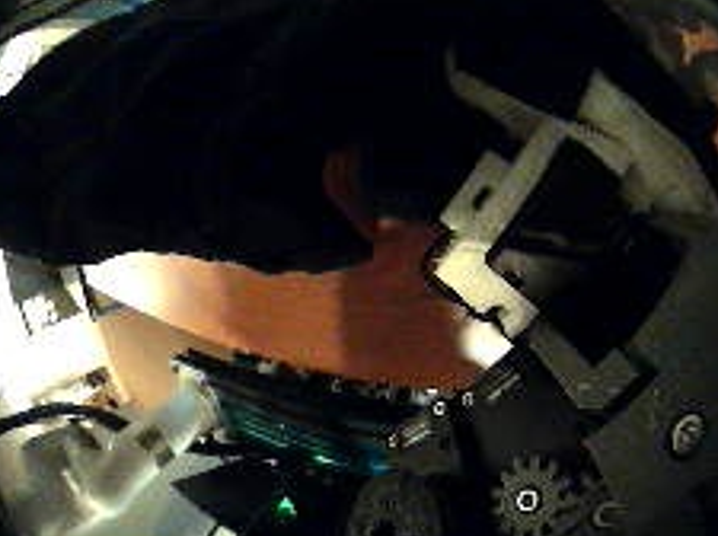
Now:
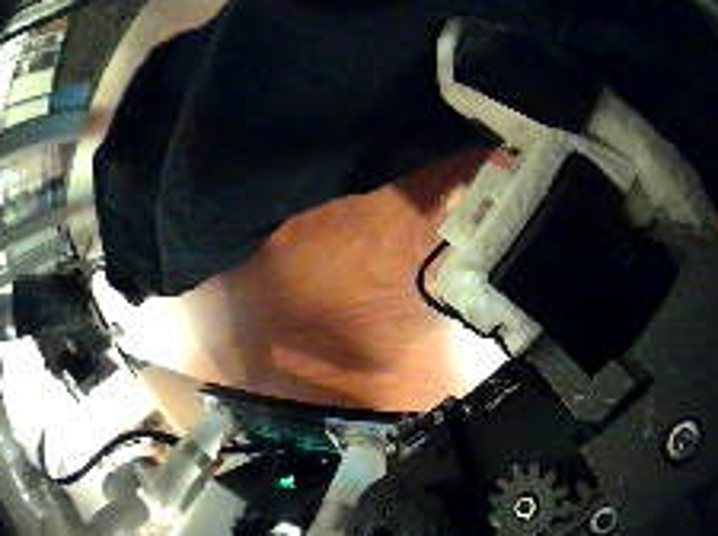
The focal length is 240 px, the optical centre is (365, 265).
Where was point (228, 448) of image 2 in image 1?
[201, 445]
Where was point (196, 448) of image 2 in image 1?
[157, 436]
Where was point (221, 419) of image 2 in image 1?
[199, 402]
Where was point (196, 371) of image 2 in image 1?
[201, 323]
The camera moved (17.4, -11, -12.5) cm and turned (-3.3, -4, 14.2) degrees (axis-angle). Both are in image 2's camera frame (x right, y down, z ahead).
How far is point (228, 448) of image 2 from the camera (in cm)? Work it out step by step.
In image 1: (201, 445)
Lens distortion: too large to triangulate
Estimated depth: about 51.1 cm
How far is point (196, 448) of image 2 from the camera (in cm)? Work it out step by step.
In image 1: (157, 436)
Lens distortion: too large to triangulate
Estimated depth: about 41.5 cm
